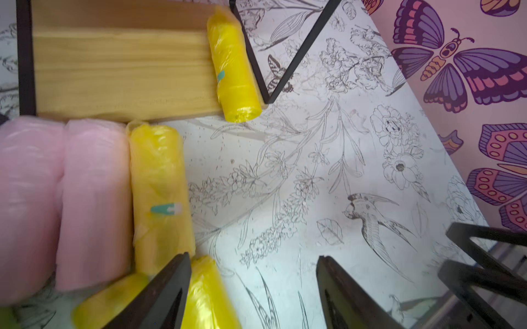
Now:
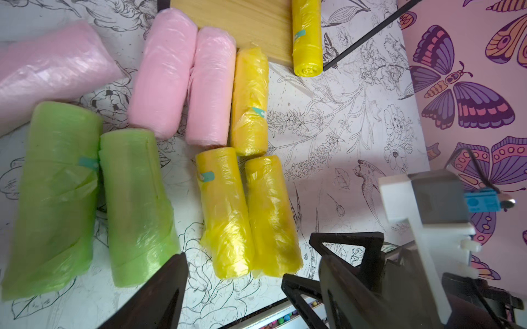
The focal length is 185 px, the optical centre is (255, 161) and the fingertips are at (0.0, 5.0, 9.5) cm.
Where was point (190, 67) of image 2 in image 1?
[56, 183]
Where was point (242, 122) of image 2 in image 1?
[139, 234]
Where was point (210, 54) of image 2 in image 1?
[77, 159]
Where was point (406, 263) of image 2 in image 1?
out of view
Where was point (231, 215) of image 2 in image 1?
out of view
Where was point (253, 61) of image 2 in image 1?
[144, 142]
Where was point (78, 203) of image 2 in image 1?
out of view
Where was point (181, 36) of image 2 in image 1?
[29, 150]
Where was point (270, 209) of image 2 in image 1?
out of view
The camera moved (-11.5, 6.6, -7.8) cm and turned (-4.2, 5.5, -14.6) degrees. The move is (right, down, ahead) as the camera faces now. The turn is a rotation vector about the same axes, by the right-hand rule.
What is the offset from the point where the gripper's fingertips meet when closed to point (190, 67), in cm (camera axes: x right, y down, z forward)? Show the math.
Match in image 1: (56, 183)
Lens distortion: small
Without the rotation = (56, 183) rotated by (4.2, -5.5, 14.6) degrees = (15, 112)
Disparity in x = 15 - 190 = -175 px
Pixels from centre = 15 - 255 = -240 px
Depth = (focal length · move right - pixels from centre · move ahead) / disparity = (185 · (-11.5) - (-240) · (-7.8)) / (-175) = (-2127.5 - 1872) / (-175) = -3999.5 / (-175) = 22.9 cm
Right of the camera ≈ -7.9 cm
Down from the camera ≈ -10.8 cm
From the fingertips = (right, down, depth) - fingertips = (-7.9, -10.8, 22.9) - (0.0, 5.0, 9.5) = (-7.9, -15.8, 13.4) cm
Would the fingertips close on that exact spot? no
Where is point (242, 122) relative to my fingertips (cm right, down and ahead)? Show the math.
Match in image 1: (139, 234)
Lens distortion: small
Without the rotation = (139, 234) rotated by (4.2, -5.5, 14.6) degrees = (101, 188)
Disparity in x = 101 - 242 = -141 px
Pixels from centre = 101 - 255 = -154 px
Depth = (focal length · move right - pixels from centre · move ahead) / disparity = (185 · (-11.5) - (-154) · (-7.8)) / (-141) = (-2127.5 - 1201.2) / (-141) = -3328.7 / (-141) = 23.6 cm
Right of the camera ≈ -1.6 cm
Down from the camera ≈ -4.6 cm
From the fingertips = (right, down, depth) - fingertips = (-1.6, -4.6, 23.6) - (0.0, 5.0, 9.5) = (-1.6, -9.6, 14.1) cm
Would the fingertips close on that exact spot? no
